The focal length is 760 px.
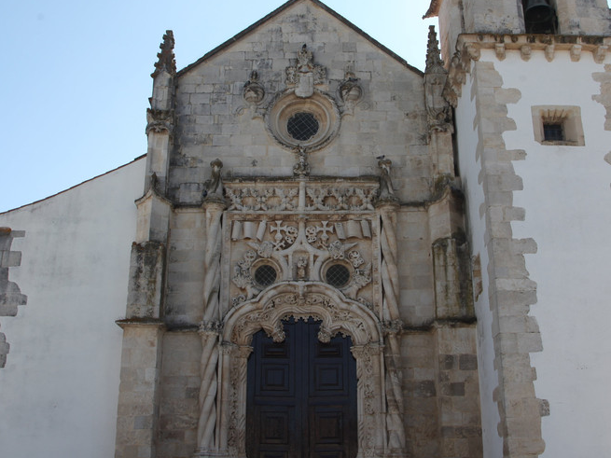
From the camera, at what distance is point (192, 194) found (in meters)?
14.2

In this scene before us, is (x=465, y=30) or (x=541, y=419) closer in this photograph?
(x=541, y=419)

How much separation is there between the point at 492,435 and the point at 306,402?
3.18 meters

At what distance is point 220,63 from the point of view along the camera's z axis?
15.0m

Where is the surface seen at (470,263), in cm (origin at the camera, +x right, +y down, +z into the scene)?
(281, 58, 1307)

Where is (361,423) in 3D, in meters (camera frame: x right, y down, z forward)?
(0.92, 3.20, 12.87)

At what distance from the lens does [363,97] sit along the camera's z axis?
1474 cm

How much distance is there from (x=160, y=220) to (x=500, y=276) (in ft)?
19.4

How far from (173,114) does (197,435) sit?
5.81 m

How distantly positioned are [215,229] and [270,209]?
104 cm

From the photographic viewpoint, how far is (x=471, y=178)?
43.5ft

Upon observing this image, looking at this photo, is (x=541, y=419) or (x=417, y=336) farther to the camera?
(x=417, y=336)

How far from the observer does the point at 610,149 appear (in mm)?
12486

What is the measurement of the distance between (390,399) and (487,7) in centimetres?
715

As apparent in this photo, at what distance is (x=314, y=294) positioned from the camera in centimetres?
1341

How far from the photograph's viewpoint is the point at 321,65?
49.0ft

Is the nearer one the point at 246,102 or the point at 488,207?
the point at 488,207

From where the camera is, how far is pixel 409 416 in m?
12.9

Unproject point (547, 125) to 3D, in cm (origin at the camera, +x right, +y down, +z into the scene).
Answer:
(413, -177, 1293)

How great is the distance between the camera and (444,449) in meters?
12.3

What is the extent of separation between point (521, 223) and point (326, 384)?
14.1 feet
